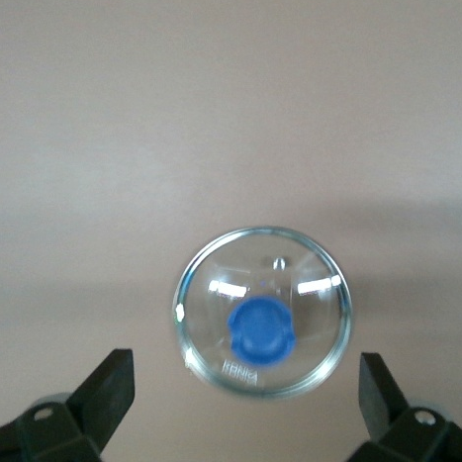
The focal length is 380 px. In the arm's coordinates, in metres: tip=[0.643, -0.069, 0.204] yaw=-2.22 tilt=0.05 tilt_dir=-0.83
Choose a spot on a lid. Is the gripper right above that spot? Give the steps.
Lid: pixel (262, 304)
Where the gripper would land: (259, 283)
Offset right in the image ≈ 0.004 m
Offset up in the image ≈ -0.008 m
Image right, in the arm's axes = (cos(yaw), sin(yaw)) = (cos(-2.22), sin(-2.22)) = (-0.605, -0.797)
Image up, in the arm's axes = (-sin(yaw), cos(yaw)) = (0.797, -0.605)
Move = offset right · image right + offset up · image up = 0.004 · (-0.605, -0.797) + (-0.008) · (0.797, -0.605) = (-0.009, 0.002) m
New position = tip + move = (0.643, -0.069) + (-0.009, 0.002) = (0.634, -0.067) m
Length of the move = √((-0.009)² + 0.002²) = 0.009 m
Lined up (within 0.02 m)? 0.009 < 0.02, so yes
